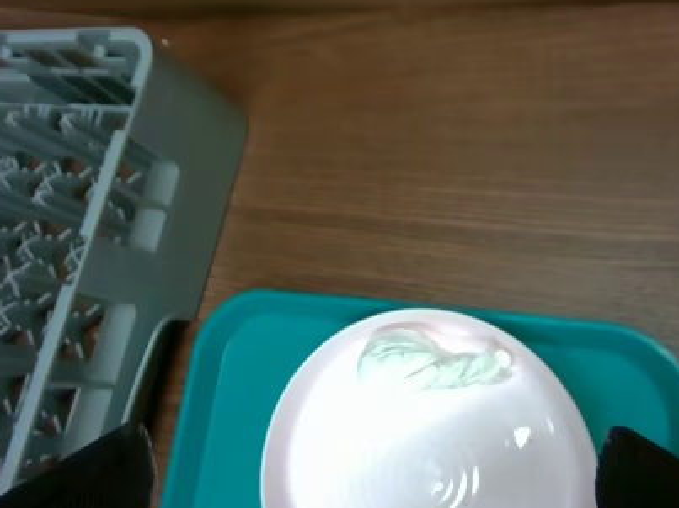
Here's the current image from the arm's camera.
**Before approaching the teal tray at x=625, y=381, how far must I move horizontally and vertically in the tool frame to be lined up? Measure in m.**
right by 0.135 / down by 0.112

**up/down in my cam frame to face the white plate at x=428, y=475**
down

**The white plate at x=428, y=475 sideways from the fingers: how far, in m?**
right by 0.031

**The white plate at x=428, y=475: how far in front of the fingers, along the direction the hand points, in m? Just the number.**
0.156

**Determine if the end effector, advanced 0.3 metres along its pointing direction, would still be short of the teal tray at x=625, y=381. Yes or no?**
No

